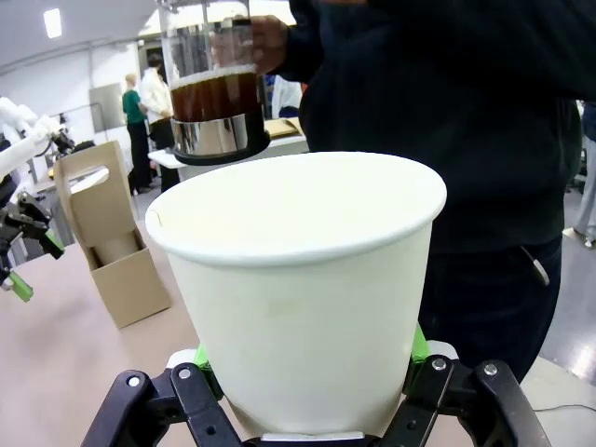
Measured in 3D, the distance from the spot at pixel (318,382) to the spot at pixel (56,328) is 0.494 m.
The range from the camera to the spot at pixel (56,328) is 0.398 m.
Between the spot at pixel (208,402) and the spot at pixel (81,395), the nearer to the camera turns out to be the spot at pixel (208,402).
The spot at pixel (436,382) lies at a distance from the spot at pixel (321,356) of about 0.040 m.
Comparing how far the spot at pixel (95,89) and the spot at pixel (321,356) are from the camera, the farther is the spot at pixel (95,89).
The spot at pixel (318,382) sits 0.078 m from the camera.
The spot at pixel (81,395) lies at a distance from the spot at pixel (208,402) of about 0.323 m.
